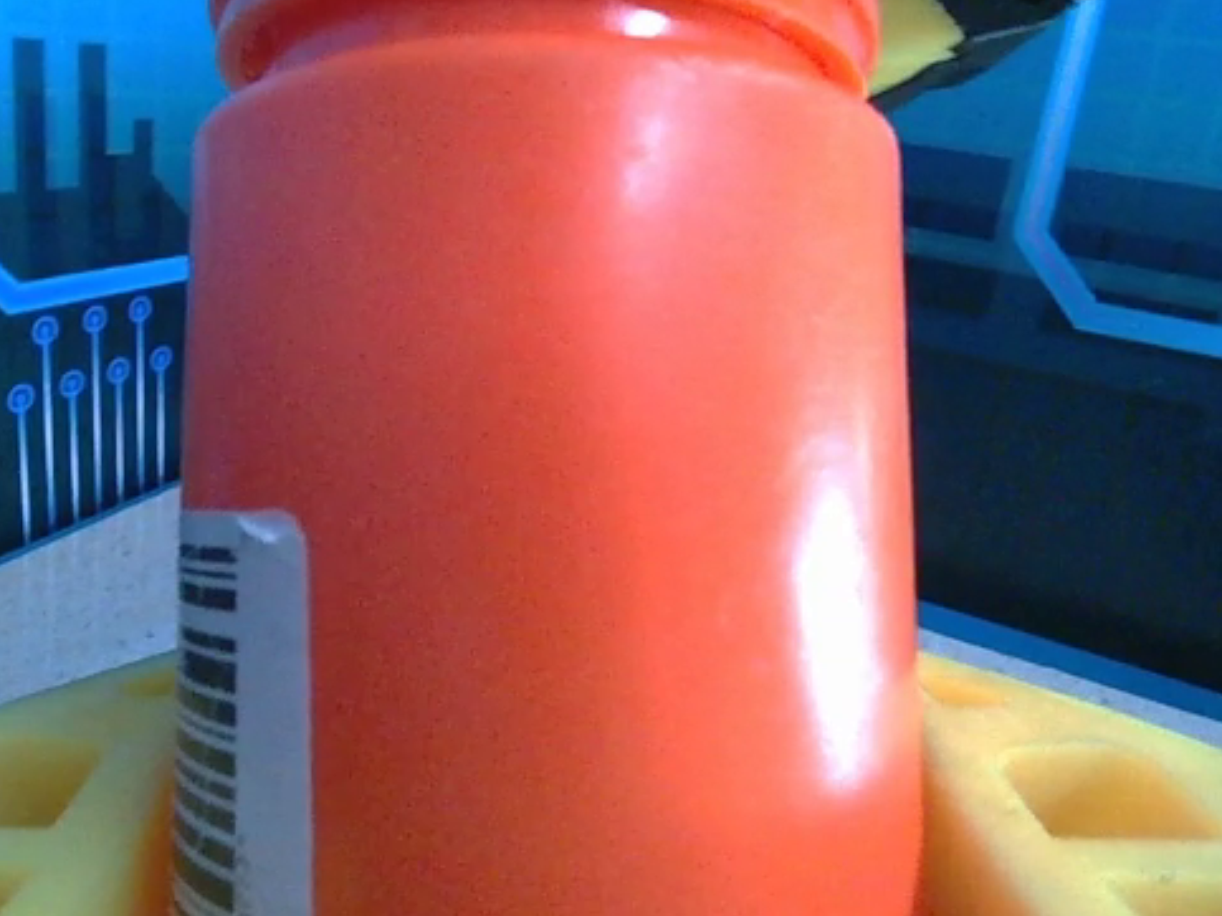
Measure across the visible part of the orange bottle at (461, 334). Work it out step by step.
Actual size ≈ 4.5 cm
Edges: (191, 334), (901, 334)
Apparent size = 901 - 191 = 710 px
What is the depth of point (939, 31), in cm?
11.4
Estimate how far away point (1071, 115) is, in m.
0.58
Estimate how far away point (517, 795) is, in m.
0.05
